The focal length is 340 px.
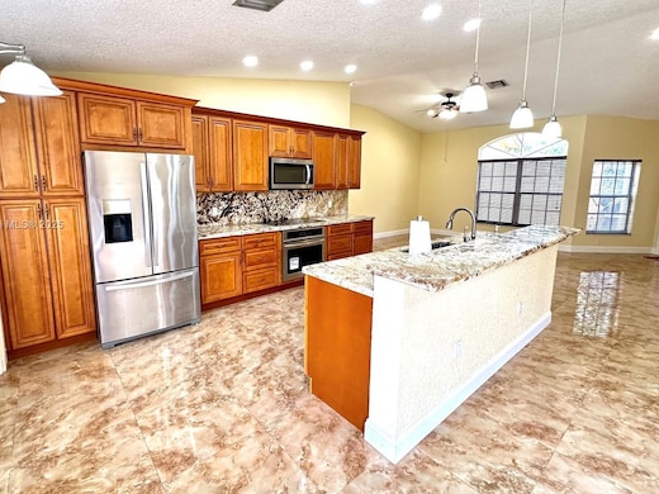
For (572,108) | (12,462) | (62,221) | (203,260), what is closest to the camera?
(12,462)

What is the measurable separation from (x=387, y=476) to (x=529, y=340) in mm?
2159

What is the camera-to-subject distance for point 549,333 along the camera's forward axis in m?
3.51

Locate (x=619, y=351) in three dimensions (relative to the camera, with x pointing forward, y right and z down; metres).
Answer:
(3.21, 2.51, 0.90)

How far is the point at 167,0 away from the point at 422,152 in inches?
313

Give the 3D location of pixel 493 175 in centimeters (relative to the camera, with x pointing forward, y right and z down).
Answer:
(814, 381, -172)

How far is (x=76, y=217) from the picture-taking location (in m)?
2.69

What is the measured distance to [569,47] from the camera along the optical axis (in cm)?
410

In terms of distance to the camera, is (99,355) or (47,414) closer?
(47,414)

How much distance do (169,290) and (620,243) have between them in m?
8.54

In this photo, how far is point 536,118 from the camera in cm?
704

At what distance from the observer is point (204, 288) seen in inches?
143

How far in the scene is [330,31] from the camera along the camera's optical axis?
2.84 meters

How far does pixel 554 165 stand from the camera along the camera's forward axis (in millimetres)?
7279

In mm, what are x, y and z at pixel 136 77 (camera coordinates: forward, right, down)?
(3486, -2153, -1883)

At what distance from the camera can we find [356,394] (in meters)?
2.11

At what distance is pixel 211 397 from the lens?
2365mm

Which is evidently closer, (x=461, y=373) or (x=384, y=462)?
(x=384, y=462)

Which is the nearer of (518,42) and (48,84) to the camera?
(48,84)

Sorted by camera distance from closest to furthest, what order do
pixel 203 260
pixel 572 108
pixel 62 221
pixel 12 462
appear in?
1. pixel 12 462
2. pixel 62 221
3. pixel 203 260
4. pixel 572 108

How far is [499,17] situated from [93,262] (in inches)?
162

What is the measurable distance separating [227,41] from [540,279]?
3.61 metres

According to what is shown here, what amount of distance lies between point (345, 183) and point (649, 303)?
13.5ft
